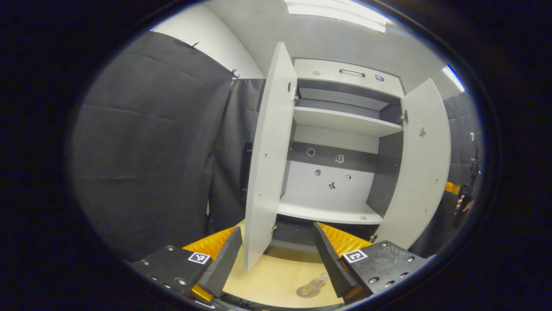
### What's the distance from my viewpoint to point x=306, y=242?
About 0.578m.

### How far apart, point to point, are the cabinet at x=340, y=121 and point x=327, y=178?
About 0.369m.

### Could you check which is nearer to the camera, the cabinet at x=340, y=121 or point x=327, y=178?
The cabinet at x=340, y=121.

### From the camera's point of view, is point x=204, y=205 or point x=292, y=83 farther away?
Point x=204, y=205.

